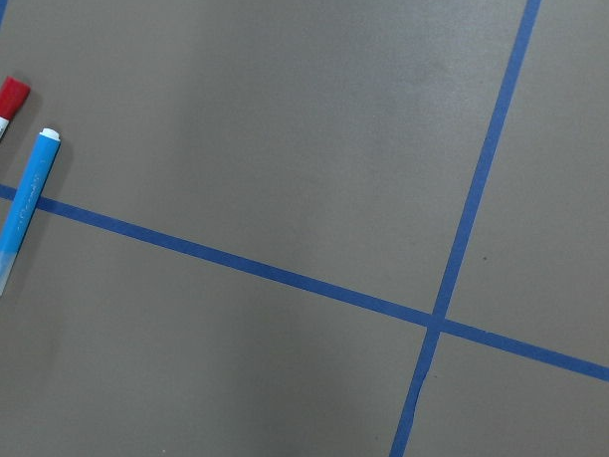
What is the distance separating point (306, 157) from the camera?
0.351m

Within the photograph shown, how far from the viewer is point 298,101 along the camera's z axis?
1.153 feet

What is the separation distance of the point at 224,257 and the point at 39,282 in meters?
0.146

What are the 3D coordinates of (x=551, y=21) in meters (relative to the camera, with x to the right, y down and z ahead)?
(0.187, -0.157, 0.346)

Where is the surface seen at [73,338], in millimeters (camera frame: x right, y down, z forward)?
(-178, 84, 353)

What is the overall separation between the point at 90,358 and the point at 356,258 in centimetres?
21.9

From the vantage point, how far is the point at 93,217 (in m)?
0.355

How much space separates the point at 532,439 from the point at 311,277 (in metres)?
0.202

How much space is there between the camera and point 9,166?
357mm

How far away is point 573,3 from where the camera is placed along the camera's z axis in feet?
1.134

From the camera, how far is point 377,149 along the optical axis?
13.74 inches

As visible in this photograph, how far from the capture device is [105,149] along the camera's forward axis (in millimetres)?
355

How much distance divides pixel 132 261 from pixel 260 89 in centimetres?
16.5

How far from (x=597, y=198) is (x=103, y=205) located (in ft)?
1.226

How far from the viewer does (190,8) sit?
0.355m

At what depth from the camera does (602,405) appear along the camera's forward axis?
0.339 meters

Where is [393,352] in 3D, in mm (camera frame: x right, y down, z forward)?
(67, 93, 346)

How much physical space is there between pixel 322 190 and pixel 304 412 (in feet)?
0.552
